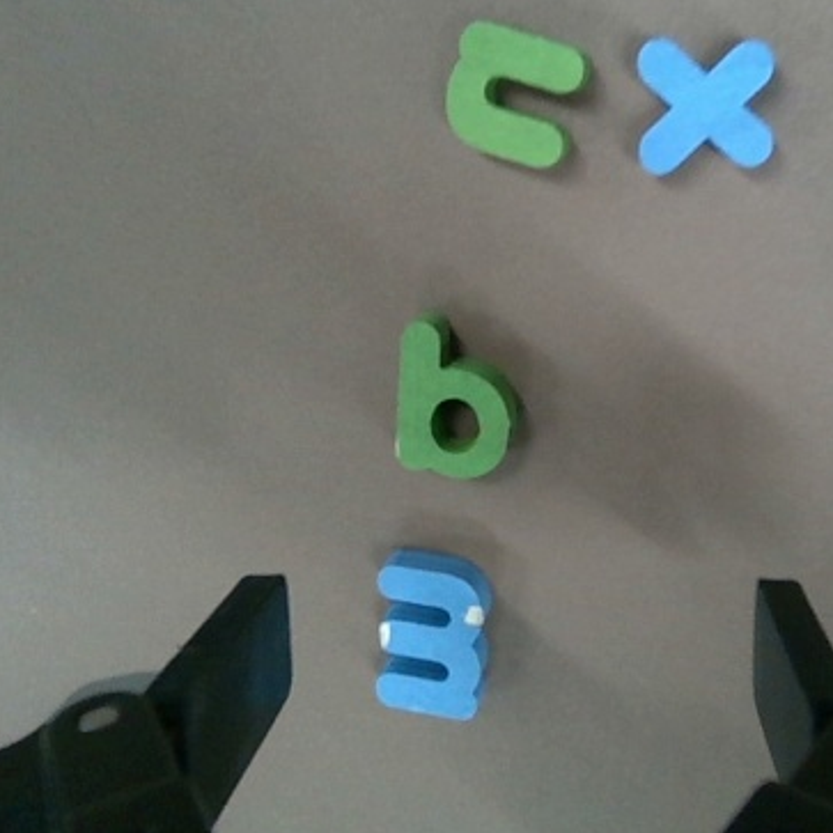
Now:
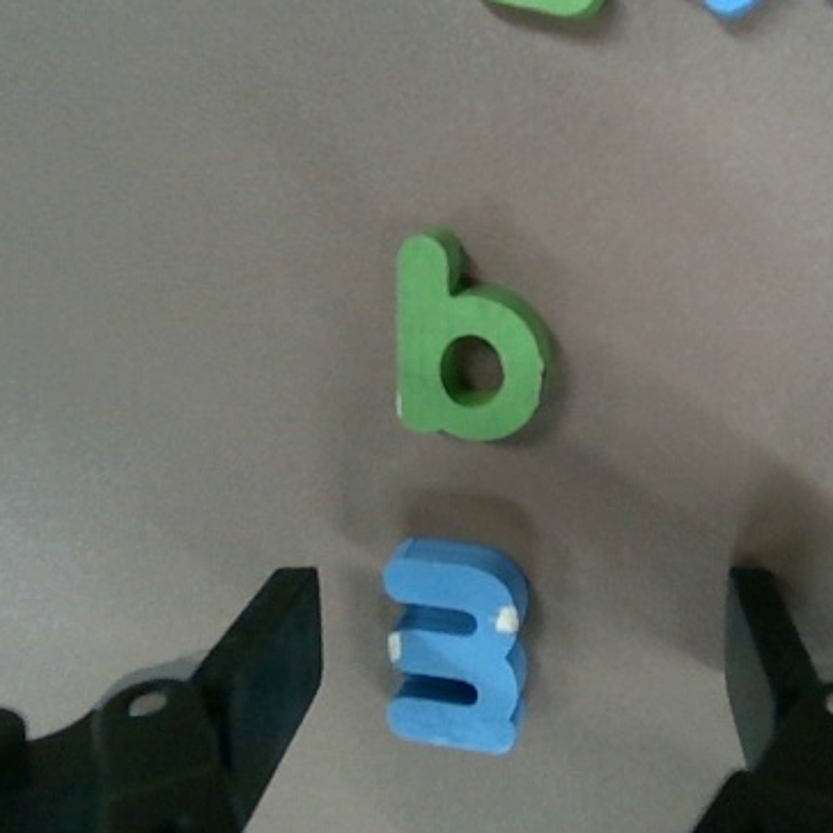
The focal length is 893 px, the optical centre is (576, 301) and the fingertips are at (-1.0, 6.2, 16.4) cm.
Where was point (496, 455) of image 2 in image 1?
[473, 488]
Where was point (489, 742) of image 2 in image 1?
[456, 710]
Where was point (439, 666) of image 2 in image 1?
[419, 650]
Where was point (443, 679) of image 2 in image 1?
[422, 660]
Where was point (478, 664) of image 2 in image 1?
[450, 649]
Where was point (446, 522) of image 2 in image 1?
[430, 537]
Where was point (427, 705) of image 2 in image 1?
[408, 680]
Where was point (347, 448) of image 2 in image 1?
[353, 477]
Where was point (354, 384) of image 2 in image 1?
[362, 430]
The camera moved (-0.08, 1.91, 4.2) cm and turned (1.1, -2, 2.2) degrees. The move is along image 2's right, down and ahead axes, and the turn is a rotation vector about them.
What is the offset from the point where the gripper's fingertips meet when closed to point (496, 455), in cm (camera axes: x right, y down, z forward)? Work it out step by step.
In image 1: (473, 488)
Lens distortion: small
Corrected for the turn = (473, 488) rotated by (-1.1, 2, -2.2) degrees = (512, 509)
Shift in y = 509 − 455 = 54 px
Pixels from centre = 509 − 301 = 208 px
Depth = (focal length × move down − pixels from centre × move ahead) ÷ shift = (893 × 1.91 − 208 × 4.2) ÷ 54 = (1705.63 − 873.6) ÷ 54 = 832.03 ÷ 54 = 15.4 cm
Right of the camera = (x − centre x) × depth ÷ focal length = (496 − 576) × 15.4 ÷ 893 = -1.4 cm
Down from the camera = (y − centre y) × depth ÷ focal length = (455 − 301) × 15.4 ÷ 893 = 2.7 cm
From the fingertips = (right, down, depth) − fingertips = (-1.4, 2.7, 15.4) − (-1.0, 6.2, 16.4) = (-0.4, -3.5, -1.0) cm
Between the fingers? no
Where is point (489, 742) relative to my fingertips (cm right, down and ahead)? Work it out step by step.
In image 1: (456, 710)
Lens distortion: small, but the point shifts too little to triangulate reliably
Depth by eye ≈ 15.7 cm
Right of the camera = (x − centre x) × depth ÷ focal length = (489 − 576) × 15.7 ÷ 893 = -1.5 cm
Down from the camera = (y − centre y) × depth ÷ focal length = (742 − 301) × 15.7 ÷ 893 = 7.8 cm
From the fingertips = (right, down, depth) − fingertips = (-1.5, 7.8, 15.7) − (-1.0, 6.2, 16.4) = (-0.5, 1.6, -0.7) cm
Between the fingers? maybe
